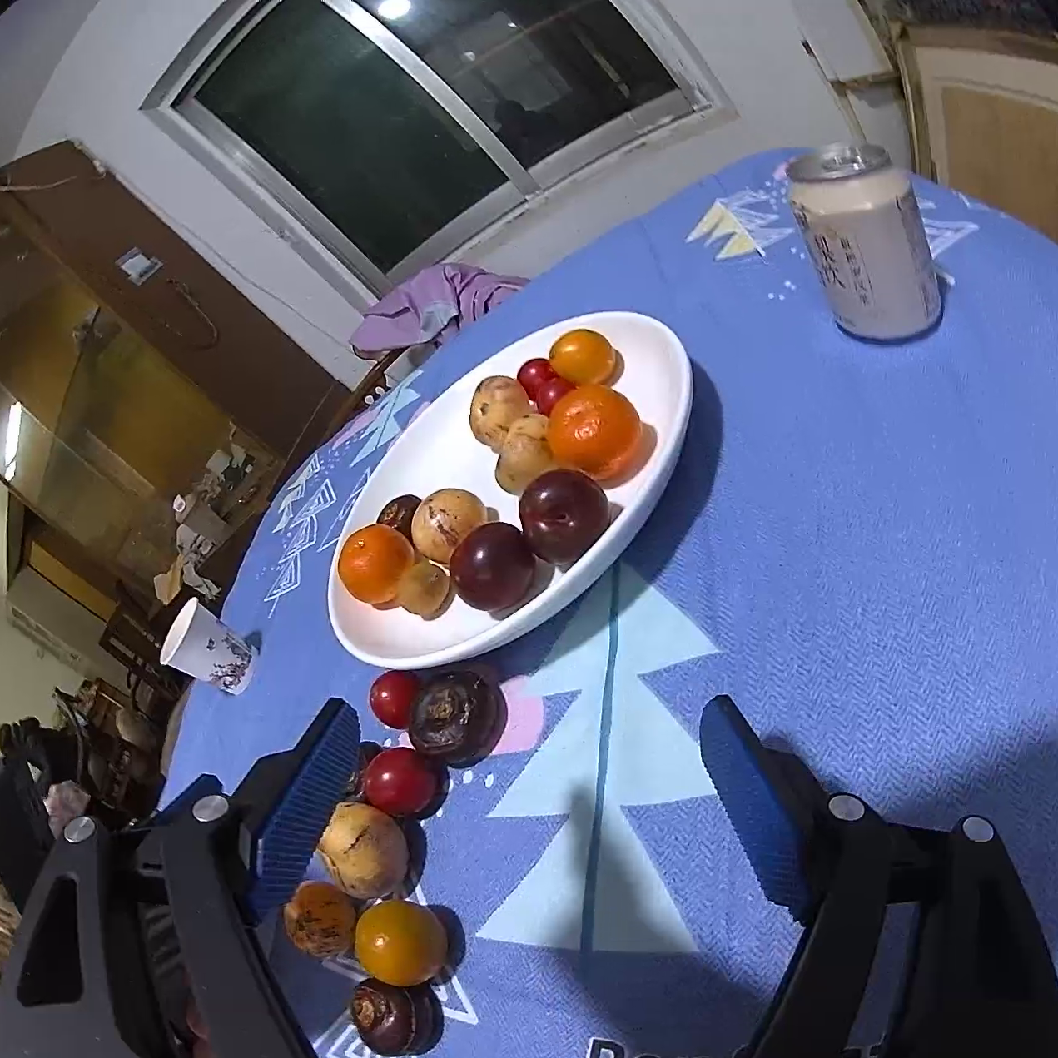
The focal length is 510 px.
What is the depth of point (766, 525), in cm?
18.9
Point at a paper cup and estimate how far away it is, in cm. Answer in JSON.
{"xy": [202, 648], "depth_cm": 39.0}
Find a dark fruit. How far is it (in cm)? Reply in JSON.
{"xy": [563, 509], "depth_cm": 20.6}
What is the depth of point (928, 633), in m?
0.125
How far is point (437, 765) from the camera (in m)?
0.217
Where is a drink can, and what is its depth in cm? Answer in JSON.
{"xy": [854, 208], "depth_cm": 14.2}
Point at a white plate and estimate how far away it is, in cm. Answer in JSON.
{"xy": [438, 452], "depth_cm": 38.0}
